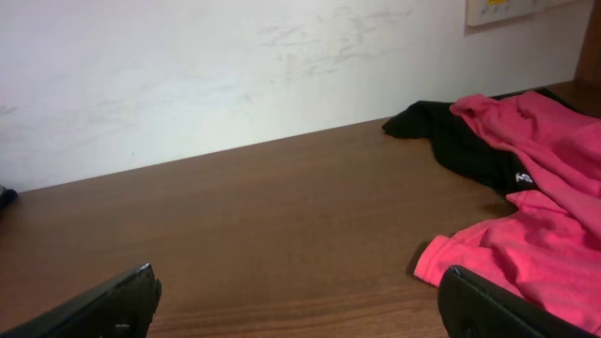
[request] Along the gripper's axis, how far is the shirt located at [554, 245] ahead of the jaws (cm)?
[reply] 14.1 centimetres.
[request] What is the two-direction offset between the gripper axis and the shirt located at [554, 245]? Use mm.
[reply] 223 millimetres right, 99 millimetres down.
